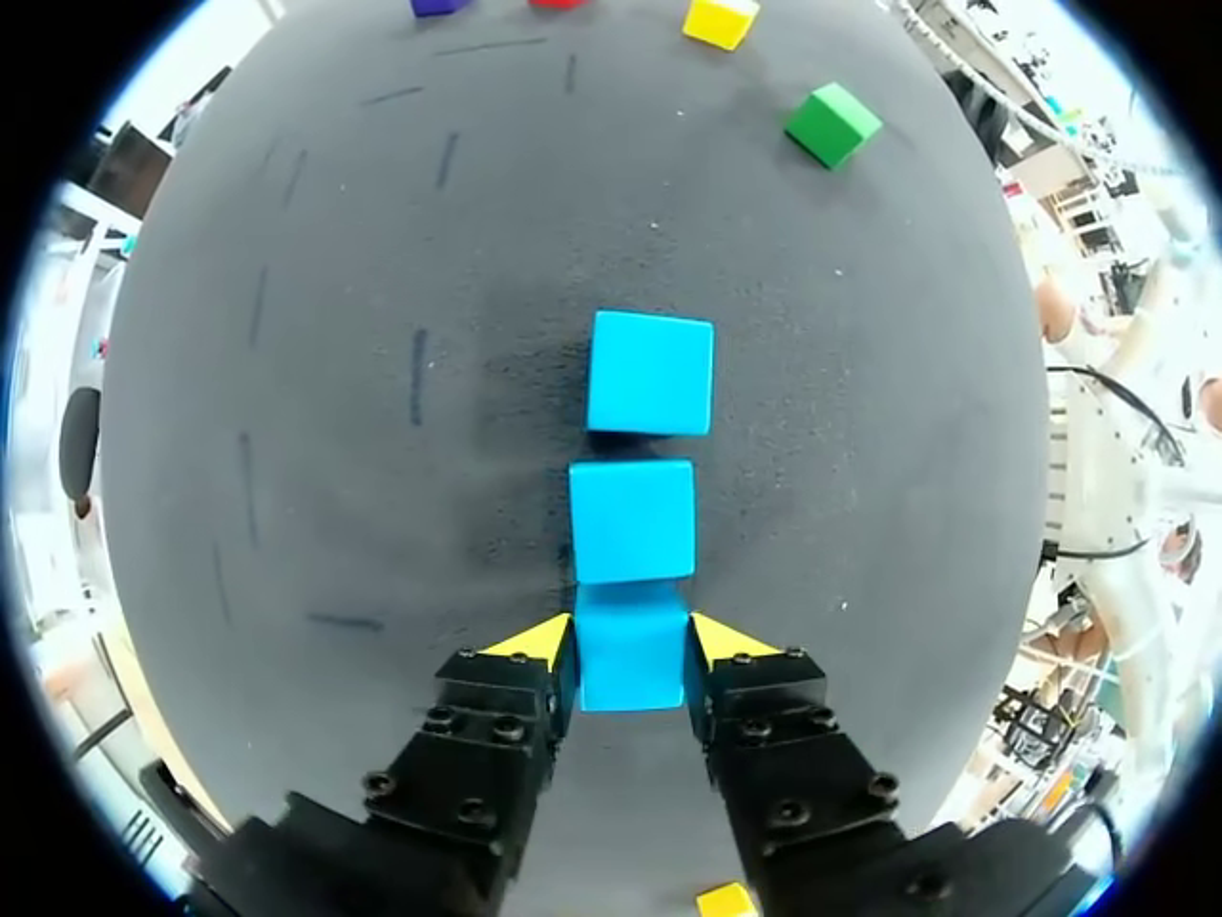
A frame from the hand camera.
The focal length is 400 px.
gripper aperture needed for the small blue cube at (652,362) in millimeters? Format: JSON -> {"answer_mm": 30}
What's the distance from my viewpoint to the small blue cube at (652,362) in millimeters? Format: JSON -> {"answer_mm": 97}
